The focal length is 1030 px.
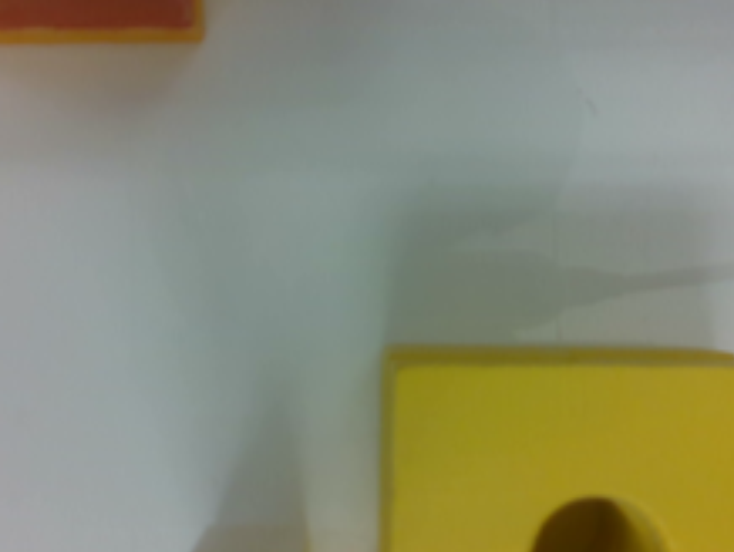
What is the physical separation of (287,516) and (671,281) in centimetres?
6.7

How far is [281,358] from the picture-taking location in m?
0.153

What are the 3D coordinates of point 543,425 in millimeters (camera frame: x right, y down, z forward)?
(21, 18, 124)

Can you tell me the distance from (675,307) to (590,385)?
3.8cm

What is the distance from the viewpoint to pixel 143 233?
0.152 m

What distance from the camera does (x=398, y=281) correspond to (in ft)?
0.505

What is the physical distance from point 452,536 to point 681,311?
55mm

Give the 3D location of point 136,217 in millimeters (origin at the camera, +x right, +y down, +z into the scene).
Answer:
(-34, -9, 152)

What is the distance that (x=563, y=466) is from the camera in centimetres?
12.4

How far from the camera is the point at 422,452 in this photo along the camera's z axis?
0.124 m

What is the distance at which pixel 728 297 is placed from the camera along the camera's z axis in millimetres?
156

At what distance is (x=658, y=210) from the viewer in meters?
0.156

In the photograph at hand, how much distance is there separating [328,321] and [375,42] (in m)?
0.042

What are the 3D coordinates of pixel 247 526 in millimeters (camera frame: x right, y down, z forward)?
(-18, 37, 152)

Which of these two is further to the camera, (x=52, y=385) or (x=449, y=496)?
(x=52, y=385)

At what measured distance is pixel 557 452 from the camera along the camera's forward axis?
124 millimetres

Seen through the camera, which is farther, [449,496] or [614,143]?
[614,143]

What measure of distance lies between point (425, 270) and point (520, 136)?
0.97 inches

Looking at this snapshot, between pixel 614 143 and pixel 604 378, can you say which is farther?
pixel 614 143

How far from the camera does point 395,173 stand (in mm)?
154

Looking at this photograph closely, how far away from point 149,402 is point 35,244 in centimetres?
2.9
